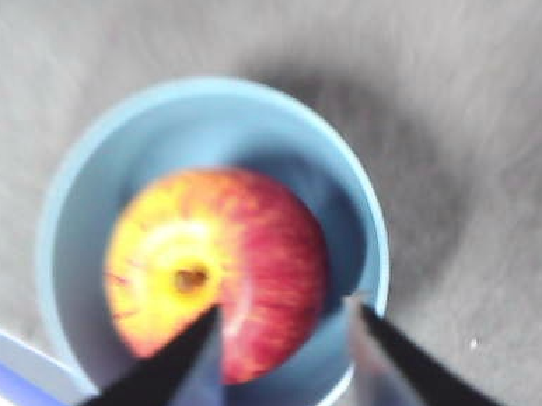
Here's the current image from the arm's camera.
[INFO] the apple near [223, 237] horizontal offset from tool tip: left: 2 centimetres
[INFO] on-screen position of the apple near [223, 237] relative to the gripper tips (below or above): above
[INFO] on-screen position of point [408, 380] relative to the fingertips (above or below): below
